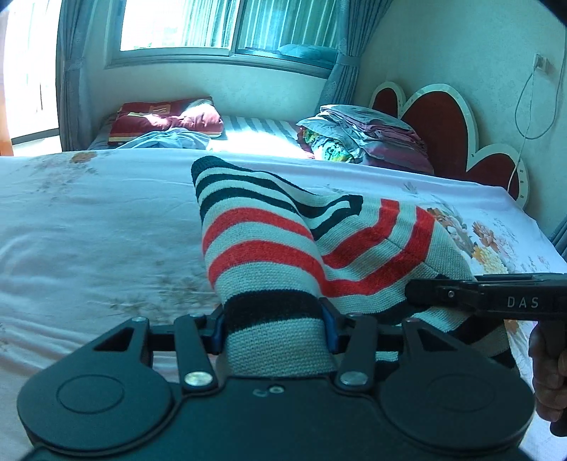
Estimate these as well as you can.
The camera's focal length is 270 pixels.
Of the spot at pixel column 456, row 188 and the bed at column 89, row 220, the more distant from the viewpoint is the spot at pixel column 456, row 188.
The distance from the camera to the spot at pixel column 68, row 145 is 127 centimetres.
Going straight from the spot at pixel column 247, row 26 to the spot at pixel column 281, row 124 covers 81 centimetres.
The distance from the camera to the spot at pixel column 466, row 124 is 107 centimetres.
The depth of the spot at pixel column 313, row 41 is 165 centimetres.
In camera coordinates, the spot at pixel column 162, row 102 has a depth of 143 centimetres.
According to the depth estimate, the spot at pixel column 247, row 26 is 141 centimetres from the camera.
